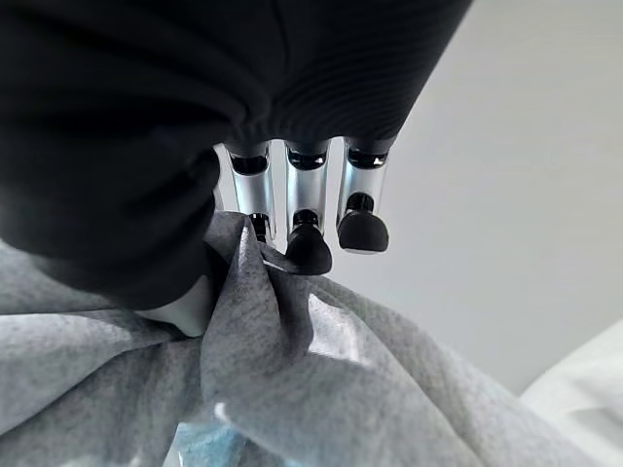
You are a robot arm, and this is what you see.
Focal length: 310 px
Relative to the camera, the surface at 44,330 sits at a depth of 7 centimetres.
As far as I can tell, the surface at 253,125 is 8 centimetres from the camera.
The surface at 279,419 sits 7 centimetres from the camera.
Of the two, the surface at 130,96 and the surface at 41,293, the one nearest the camera is the surface at 130,96.
The surface at 539,323 sits 50 centimetres from the camera.
Measured in 3D, the distance from the surface at 253,125 to the surface at 312,287 is 5 centimetres.
Straight-line distance, the surface at 130,96 to the surface at 539,323: 64 centimetres.
